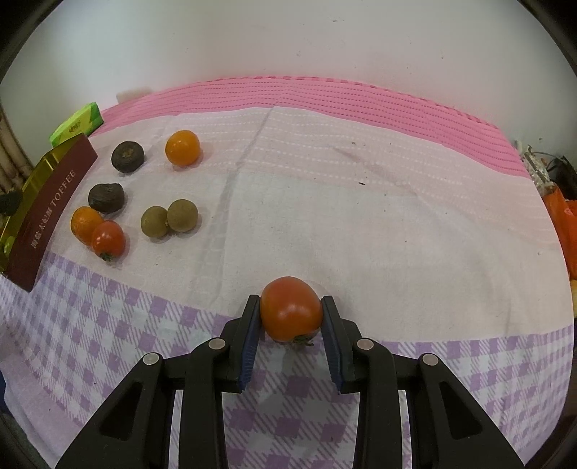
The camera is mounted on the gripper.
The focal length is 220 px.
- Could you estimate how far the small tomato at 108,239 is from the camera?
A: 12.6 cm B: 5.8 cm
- A
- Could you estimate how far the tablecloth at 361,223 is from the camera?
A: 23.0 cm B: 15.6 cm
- B
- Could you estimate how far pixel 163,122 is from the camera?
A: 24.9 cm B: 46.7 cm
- A
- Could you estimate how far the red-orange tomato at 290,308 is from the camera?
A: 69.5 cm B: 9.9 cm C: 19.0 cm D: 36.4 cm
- B
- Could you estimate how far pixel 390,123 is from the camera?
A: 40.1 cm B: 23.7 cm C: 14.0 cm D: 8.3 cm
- B
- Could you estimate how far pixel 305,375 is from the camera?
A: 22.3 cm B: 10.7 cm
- B
